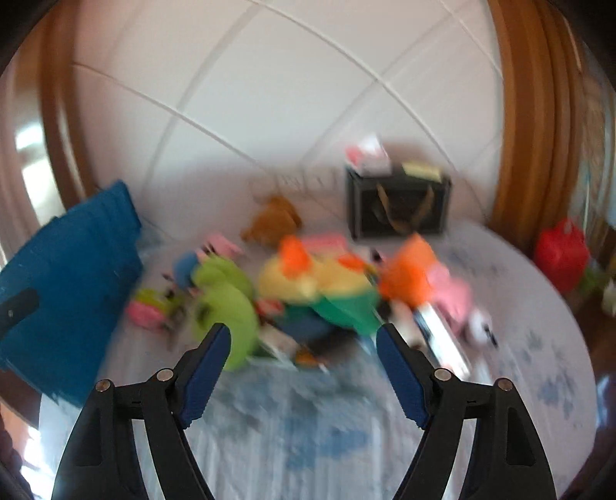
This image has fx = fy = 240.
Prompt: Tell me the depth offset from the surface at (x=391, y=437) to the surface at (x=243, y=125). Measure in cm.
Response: My estimate is 33.0 cm.

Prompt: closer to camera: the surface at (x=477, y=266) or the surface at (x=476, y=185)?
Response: Should be the surface at (x=477, y=266).

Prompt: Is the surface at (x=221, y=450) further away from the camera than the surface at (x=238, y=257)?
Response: no

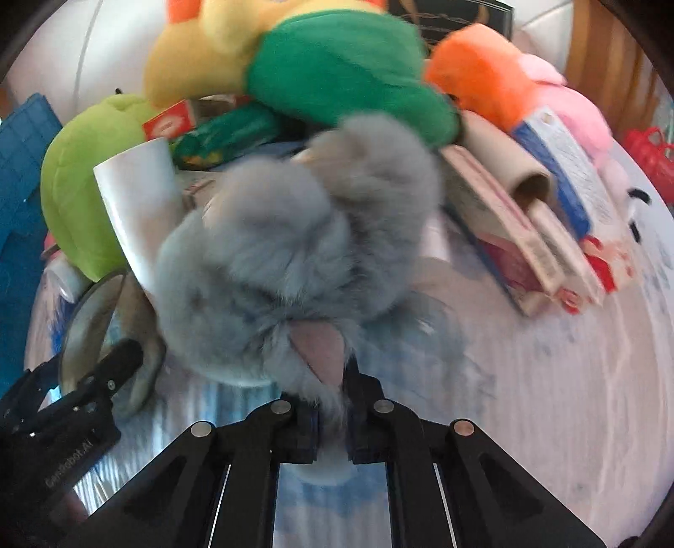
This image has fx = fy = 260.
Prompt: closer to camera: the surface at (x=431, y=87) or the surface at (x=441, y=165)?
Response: Should be the surface at (x=431, y=87).

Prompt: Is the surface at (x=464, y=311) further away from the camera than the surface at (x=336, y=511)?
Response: yes

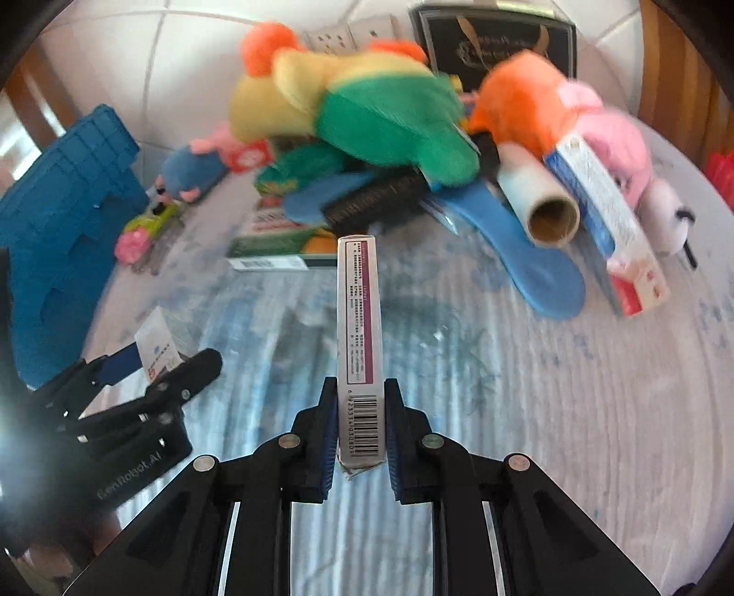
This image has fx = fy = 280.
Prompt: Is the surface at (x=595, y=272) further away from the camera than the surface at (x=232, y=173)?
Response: no

